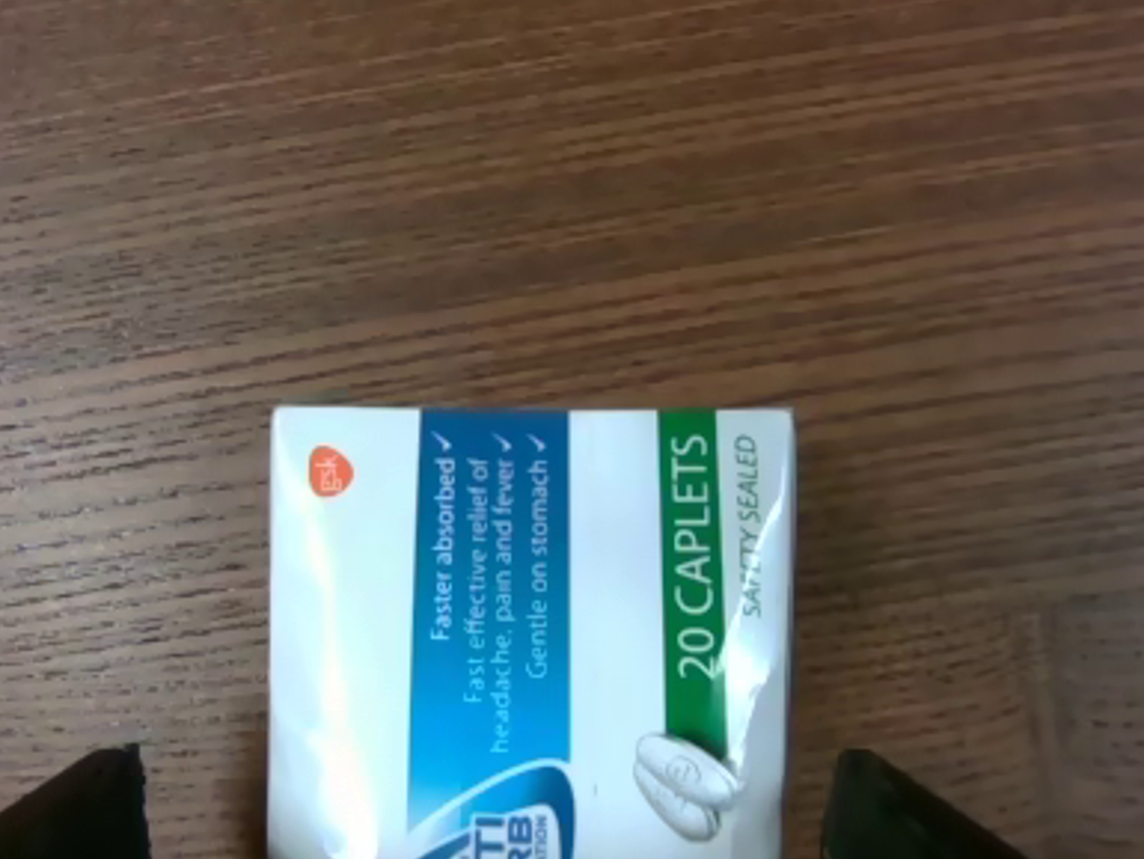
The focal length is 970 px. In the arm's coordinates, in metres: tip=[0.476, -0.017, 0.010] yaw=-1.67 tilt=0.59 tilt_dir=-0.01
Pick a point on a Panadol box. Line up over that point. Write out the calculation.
Panadol box: at (533, 557)
Going straight down, the gripper lands at: (482, 799)
Error right in the image ≈ 0.005 m
Error up in the image ≈ 0.024 m
Image right, in the arm's axes = (cos(yaw), sin(yaw)) = (cos(-1.67), sin(-1.67)) = (-0.099, -0.995)
Image up, in the arm's axes = (-sin(yaw), cos(yaw)) = (0.995, -0.099)
Move = error right * image right + error up * image up = 0.005 * (-0.099, -0.995) + 0.024 * (0.995, -0.099) = (0.023, -0.007) m
Goal = tip + move = (0.476, -0.017) + (0.023, -0.007) = (0.499, -0.024) m
Distance to move = sqrt(0.023^2 + (-0.007)^2) = 0.024 m
Lined up before moving (within 0.02 m)? 0.024 >= 0.02, so no
